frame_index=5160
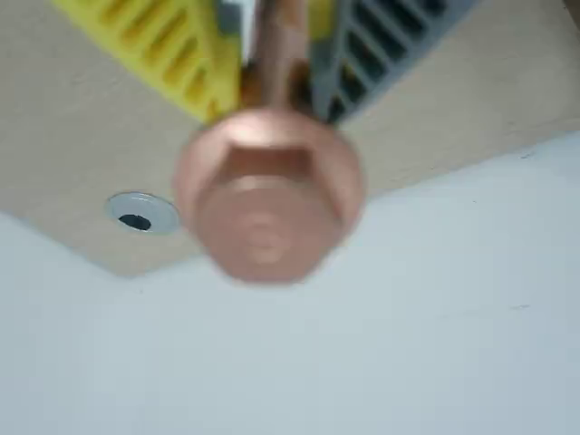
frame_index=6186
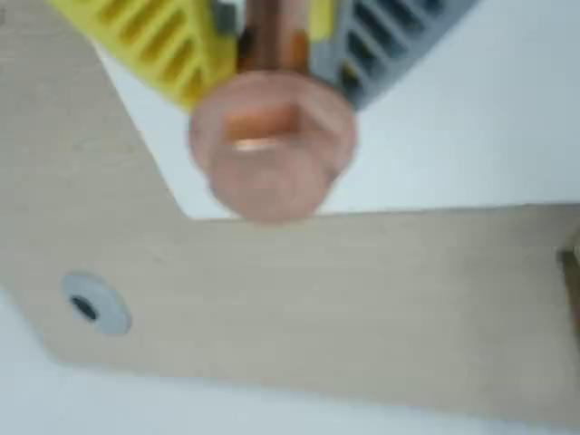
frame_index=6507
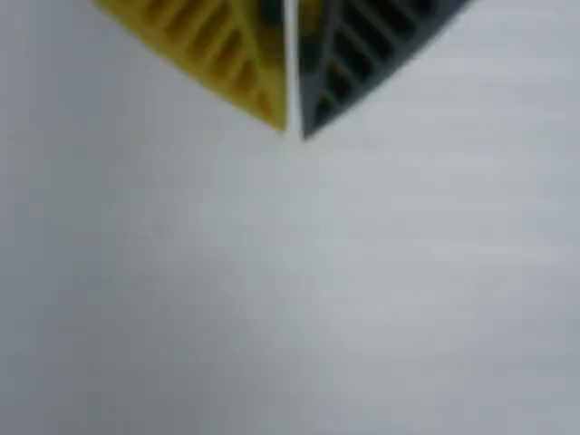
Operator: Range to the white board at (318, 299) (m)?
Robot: approximately 0.235 meters
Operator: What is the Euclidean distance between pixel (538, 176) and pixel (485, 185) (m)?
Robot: approximately 0.030 meters
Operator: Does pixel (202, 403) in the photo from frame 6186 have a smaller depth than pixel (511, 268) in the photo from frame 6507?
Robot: no
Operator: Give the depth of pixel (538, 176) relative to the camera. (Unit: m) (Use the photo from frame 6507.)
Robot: approximately 0.235 meters
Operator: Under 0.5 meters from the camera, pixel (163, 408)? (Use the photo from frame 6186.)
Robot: yes
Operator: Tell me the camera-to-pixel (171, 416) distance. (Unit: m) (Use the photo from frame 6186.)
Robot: approximately 0.329 meters
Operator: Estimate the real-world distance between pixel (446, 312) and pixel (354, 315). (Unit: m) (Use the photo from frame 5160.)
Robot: approximately 0.071 meters
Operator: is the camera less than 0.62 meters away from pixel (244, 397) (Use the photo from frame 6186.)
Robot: yes
